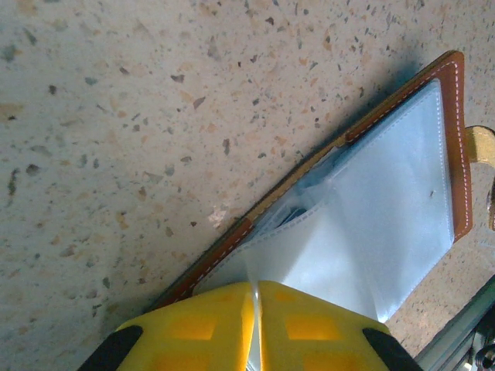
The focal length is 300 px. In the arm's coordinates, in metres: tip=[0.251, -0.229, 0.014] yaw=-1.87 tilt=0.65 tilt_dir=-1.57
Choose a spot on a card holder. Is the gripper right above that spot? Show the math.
Card holder: pixel (459, 170)
Where the gripper would land: (238, 284)
Gap right in the image ≈ 0.106 m
Gap up in the image ≈ 0.027 m
Image right, in the arm's axes = (cos(yaw), sin(yaw)) = (cos(-1.87), sin(-1.87)) = (-0.295, -0.956)
Image up, in the arm's axes = (-sin(yaw), cos(yaw)) = (0.956, -0.295)
Move = gap right × image right + gap up × image up = 0.106 × (-0.295, -0.956) + 0.027 × (0.956, -0.295) = (-0.005, -0.109) m
Goal = tip + move = (0.251, -0.229) + (-0.005, -0.109) = (0.246, -0.338) m
Distance to move = √((-0.005)² + (-0.109)²) = 0.109 m
Lined up (within 0.02 m)? 0.109 ≥ 0.02, so no
